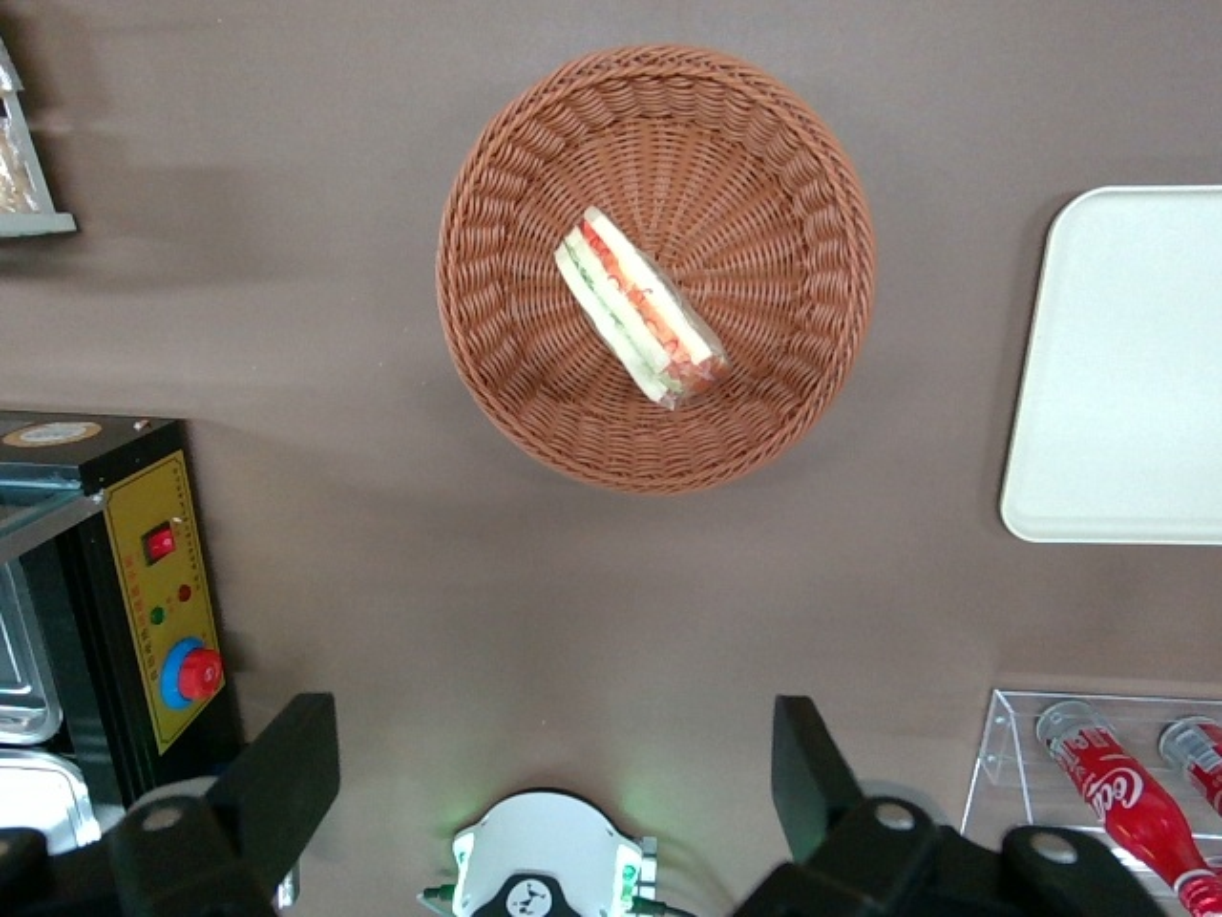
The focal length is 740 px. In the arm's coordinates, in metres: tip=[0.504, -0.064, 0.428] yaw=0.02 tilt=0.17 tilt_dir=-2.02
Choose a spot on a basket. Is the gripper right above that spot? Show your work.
Basket: at (711, 163)
Going straight down, the gripper lands at: (640, 360)
Error right in the picture ≈ 0.049 m
Error up in the picture ≈ 0.139 m
Picture right, in the arm's axes = (cos(yaw), sin(yaw)) = (cos(0.02), sin(0.02)) = (1.000, 0.020)
Picture up, in the arm's axes = (-sin(yaw), cos(yaw)) = (-0.020, 1.000)
Move = error right × picture right + error up × picture up = 0.049 × (1.000, 0.020) + 0.139 × (-0.020, 1.000) = (0.046, 0.140) m
Goal = tip + move = (0.504, -0.064) + (0.046, 0.140) = (0.550, 0.076) m
Length of the move = √(0.046² + 0.140²) = 0.147 m
Lined up (within 0.02 m)? 0.147 ≥ 0.02, so no
